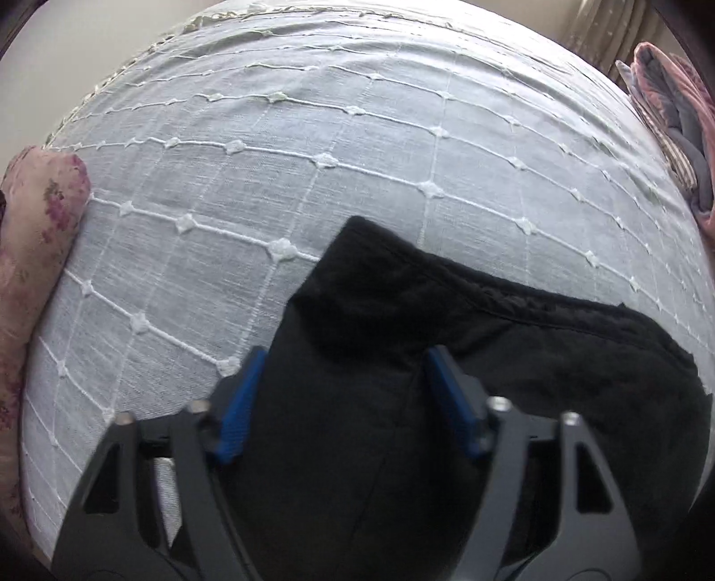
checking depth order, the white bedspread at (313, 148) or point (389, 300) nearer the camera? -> Point (389, 300)
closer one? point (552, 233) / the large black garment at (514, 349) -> The large black garment at (514, 349)
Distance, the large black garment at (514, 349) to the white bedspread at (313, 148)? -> 6.9 inches
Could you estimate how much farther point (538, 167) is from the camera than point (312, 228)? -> 1.2 inches
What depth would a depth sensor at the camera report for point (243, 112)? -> 7.6 inches
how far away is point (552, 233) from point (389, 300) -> 5.6 inches
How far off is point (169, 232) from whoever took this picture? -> 5.9 inches
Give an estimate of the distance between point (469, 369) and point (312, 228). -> 4.3 inches
